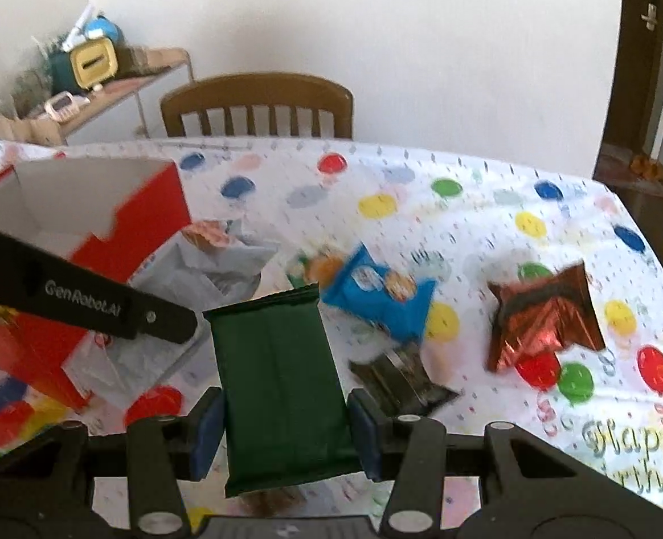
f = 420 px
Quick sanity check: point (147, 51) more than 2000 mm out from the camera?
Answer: No
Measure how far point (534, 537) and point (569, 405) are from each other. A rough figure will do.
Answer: ~270 mm
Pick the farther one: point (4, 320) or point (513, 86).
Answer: Point (513, 86)
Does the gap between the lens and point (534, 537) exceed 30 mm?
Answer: Yes
